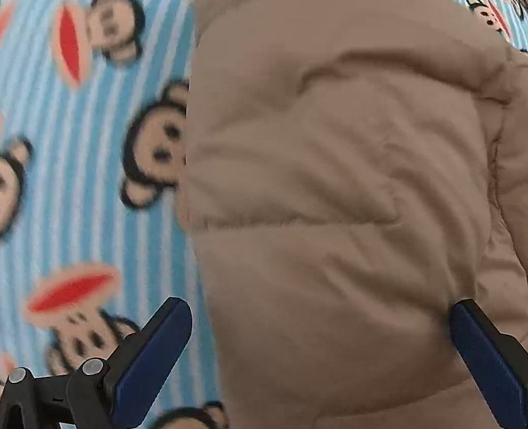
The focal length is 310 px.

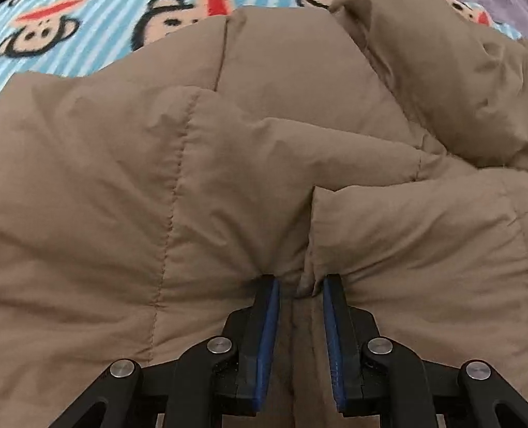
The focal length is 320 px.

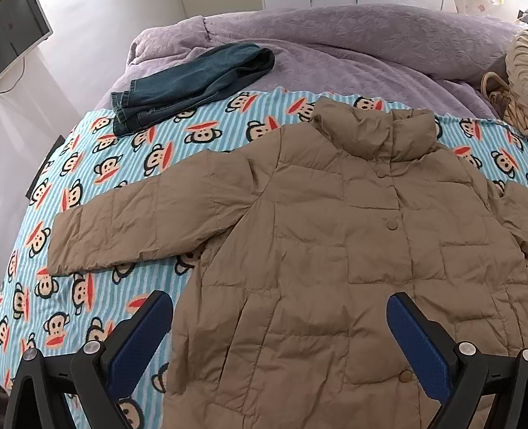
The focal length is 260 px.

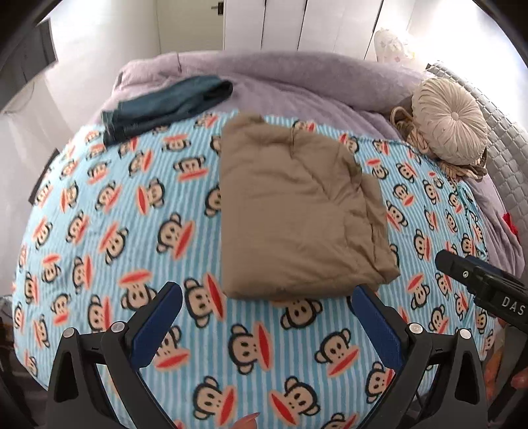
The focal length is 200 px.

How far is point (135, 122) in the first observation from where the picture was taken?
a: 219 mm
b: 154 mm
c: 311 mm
b
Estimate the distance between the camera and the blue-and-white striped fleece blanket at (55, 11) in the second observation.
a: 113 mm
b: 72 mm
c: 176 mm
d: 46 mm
c
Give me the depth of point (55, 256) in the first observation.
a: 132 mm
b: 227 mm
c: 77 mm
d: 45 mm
a
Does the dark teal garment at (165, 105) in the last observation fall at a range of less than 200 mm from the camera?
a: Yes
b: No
b
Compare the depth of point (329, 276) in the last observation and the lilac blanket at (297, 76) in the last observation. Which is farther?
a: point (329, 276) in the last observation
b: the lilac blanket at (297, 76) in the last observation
b
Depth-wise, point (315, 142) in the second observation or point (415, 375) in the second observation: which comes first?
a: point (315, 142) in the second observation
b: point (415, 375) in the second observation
b
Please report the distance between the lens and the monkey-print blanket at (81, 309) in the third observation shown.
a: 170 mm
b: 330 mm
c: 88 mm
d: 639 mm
b
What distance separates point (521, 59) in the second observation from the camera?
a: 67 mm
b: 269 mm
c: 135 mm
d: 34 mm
c
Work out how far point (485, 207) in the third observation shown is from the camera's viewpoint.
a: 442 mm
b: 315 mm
b
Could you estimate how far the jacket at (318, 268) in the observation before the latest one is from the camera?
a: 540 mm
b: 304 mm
b
